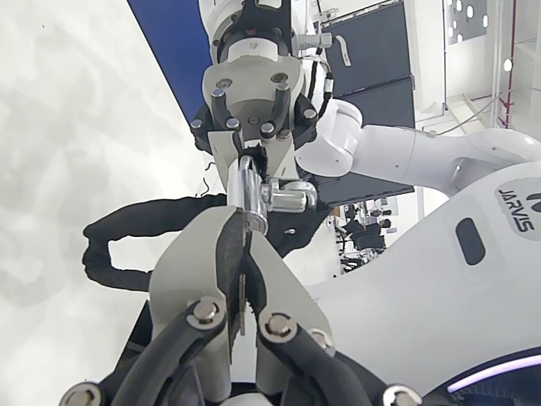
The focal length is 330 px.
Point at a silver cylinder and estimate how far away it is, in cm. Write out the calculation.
Location: (244, 181)
Edge pixels: (227, 199), (262, 193)
Size in the image = sqrt((262 - 227)**2 + (199 - 193)**2) = 36 px
Actual size ~ 1.8 cm
Depth = focal length * actual size / size in the image = 330 * 1.8 / 36 = 16.5 cm
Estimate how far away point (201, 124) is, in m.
0.224
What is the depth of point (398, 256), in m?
0.445
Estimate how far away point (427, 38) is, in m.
5.355
